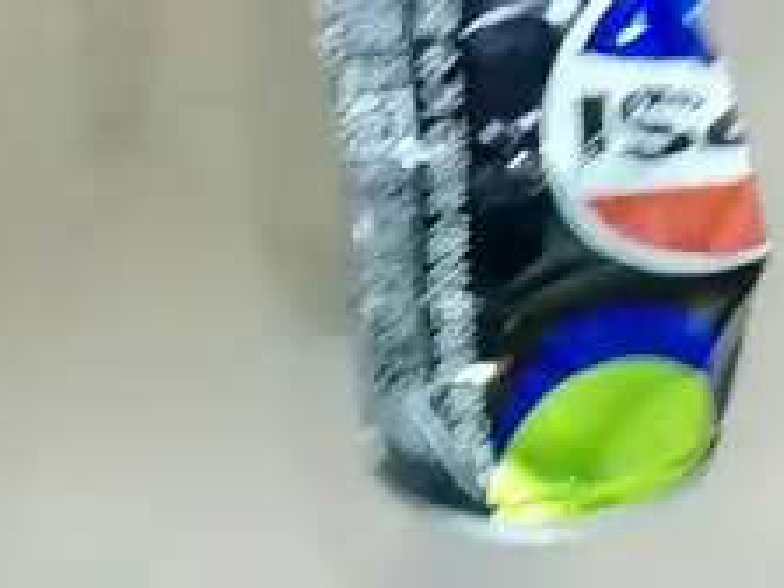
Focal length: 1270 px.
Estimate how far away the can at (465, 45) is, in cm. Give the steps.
Actual size ≈ 4.3 cm
Opposite edges: (320, 51), (712, 36)
Size in pixels = sqrt((712 - 320)^2 + (51 - 36)^2) = 392 px
Depth = focal length * actual size / size in pixels = 1270 * 4.3 / 392 = 13.9 cm
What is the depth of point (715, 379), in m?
0.155
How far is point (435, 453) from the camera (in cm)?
15.5
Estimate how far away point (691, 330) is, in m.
0.150
